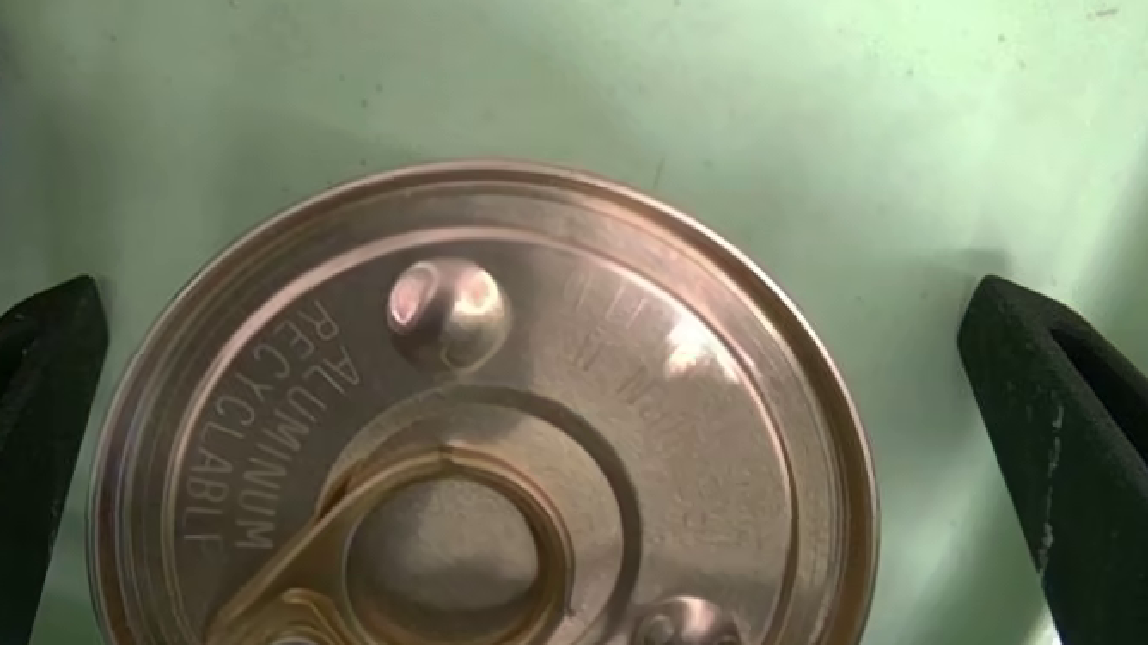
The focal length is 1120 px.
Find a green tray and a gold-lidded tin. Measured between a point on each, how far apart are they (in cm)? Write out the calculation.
Green tray: pixel (937, 4), depth: about 12.3 cm
Gold-lidded tin: pixel (485, 499), depth: about 10.4 cm
Offset across the image: about 7.3 cm
Depth offset = 12.3 - 10.4 = 1.9 cm
Distance = sqrt(offset across the image^2 + depth offset^2) = sqrt(7.3^2 + 1.9^2) = 7.5 cm
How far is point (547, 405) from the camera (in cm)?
10.4
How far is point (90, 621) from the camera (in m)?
0.136
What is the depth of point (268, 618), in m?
0.103
